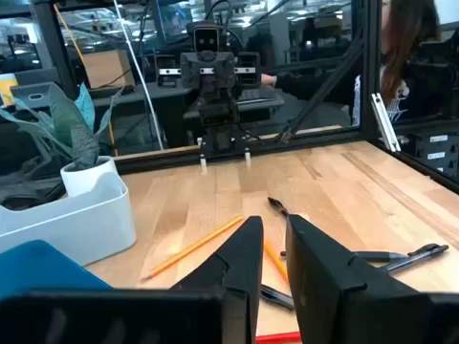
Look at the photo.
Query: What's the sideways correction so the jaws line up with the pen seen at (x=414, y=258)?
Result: 17.4 centimetres to the right
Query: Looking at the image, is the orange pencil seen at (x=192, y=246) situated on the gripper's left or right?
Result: left
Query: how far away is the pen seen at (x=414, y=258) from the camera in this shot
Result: around 33.8 centimetres
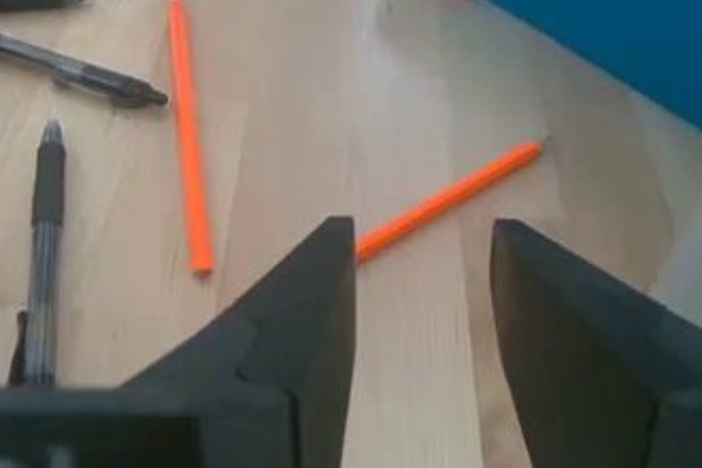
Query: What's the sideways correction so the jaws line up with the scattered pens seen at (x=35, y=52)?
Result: 15.6 centimetres to the left
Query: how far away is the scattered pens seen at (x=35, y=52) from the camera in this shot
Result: around 31.9 centimetres
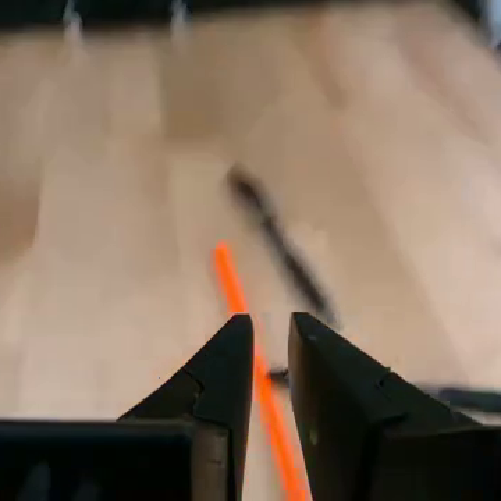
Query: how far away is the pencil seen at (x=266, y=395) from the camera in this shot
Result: around 23.2 centimetres
